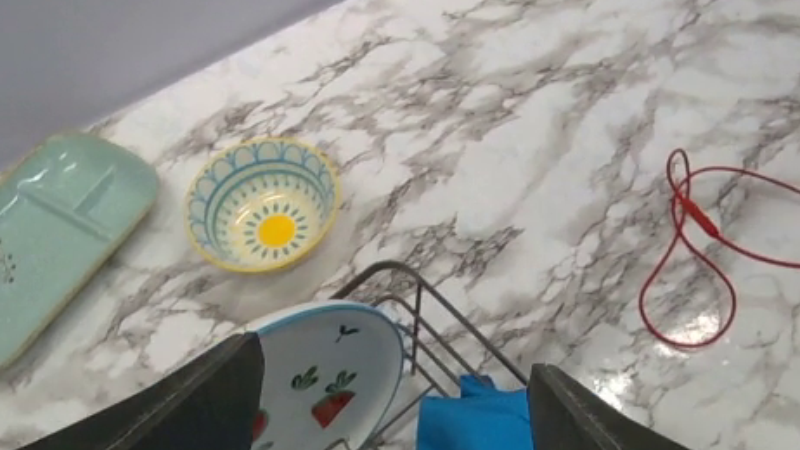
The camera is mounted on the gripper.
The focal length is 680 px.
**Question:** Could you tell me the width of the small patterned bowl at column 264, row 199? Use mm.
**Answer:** 123 millimetres

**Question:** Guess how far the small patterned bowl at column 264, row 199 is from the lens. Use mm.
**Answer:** 575 millimetres

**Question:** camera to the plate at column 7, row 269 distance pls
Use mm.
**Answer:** 565 millimetres

